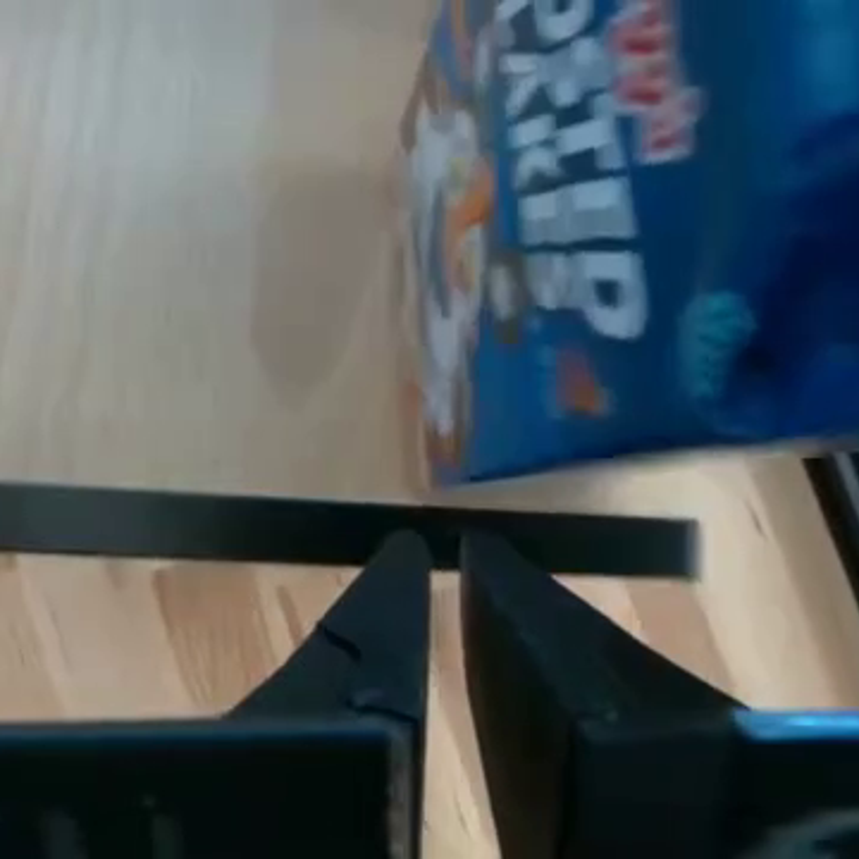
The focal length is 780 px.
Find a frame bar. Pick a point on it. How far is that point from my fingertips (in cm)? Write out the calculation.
Where the fingertips would meet: at (454, 565), depth ~ 10.9 cm
Frame bar: at (79, 507), depth ~ 12.2 cm
Forward = object depth - fingertip depth = 12.2 - 10.9 = 1.3 cm
Right of the fingertips ~ -5.8 cm
Down from the fingertips ~ -0.7 cm
Straight-line distance = sqrt(forward**2 + right**2 + down**2) = sqrt(1.3**2 + (-5.8)**2 + (-0.7)**2) = 6.0 cm
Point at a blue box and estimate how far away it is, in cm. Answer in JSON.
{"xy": [748, 239], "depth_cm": 5.0}
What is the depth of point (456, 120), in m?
0.111
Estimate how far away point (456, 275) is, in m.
0.114
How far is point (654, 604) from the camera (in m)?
0.317
